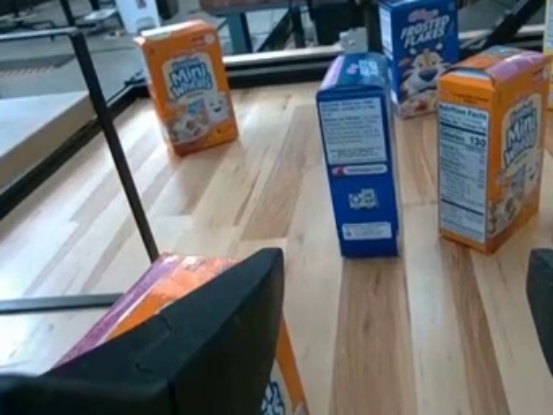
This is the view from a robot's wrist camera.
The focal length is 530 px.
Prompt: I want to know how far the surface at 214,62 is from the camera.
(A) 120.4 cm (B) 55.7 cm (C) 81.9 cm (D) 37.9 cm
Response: B

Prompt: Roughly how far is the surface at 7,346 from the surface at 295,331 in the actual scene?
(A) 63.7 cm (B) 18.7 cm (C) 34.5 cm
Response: B

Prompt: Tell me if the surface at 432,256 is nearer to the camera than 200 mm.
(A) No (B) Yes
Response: A

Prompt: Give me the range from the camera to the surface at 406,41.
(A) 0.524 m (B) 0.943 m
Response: A

